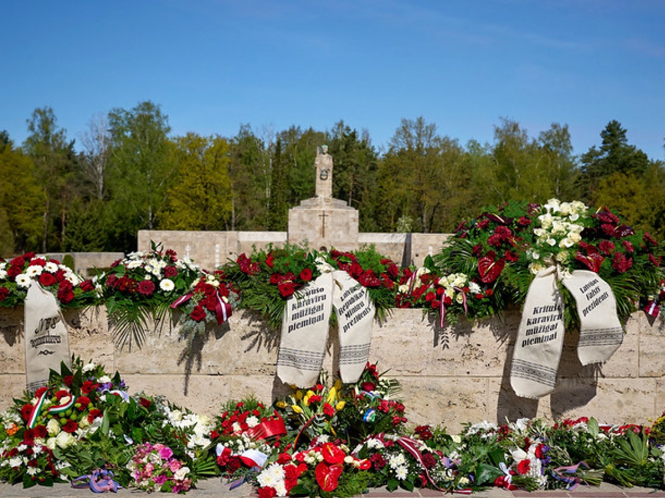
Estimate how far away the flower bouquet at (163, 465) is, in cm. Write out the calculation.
Endpoints: (127, 468), (189, 468)
Real span ≈ 36.3 cm
Span in the image = 189 − 127 = 62 px
Focal length ≈ 640 px
Depth = focal length × real span / span in the image = 640 × 36.3 / 62 = 374.7 cm
